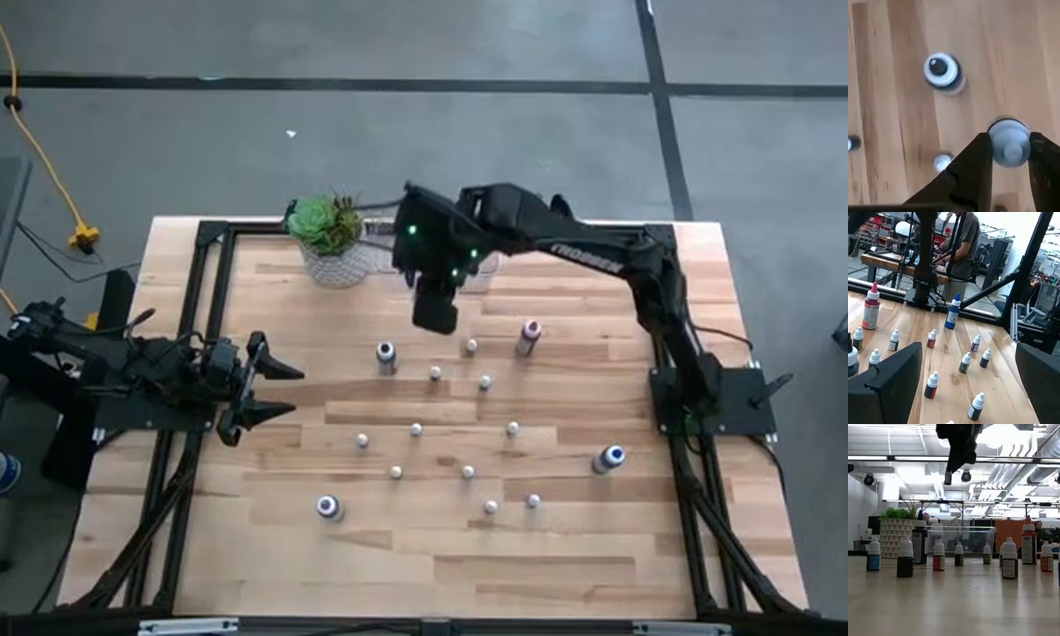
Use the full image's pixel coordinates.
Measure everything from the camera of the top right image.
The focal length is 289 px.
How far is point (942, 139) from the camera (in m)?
0.34
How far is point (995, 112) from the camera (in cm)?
33.8
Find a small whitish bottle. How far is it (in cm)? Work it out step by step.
Location: (1008, 141)
Opposite edges: (1008, 118), (1008, 167)
Apparent size = 167 - 118 = 49 px
Actual size ≈ 1.8 cm
Distance = focal length × actual size / apparent size = 289 × 1.8 / 49 = 10.6 cm
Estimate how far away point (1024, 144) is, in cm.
10.2
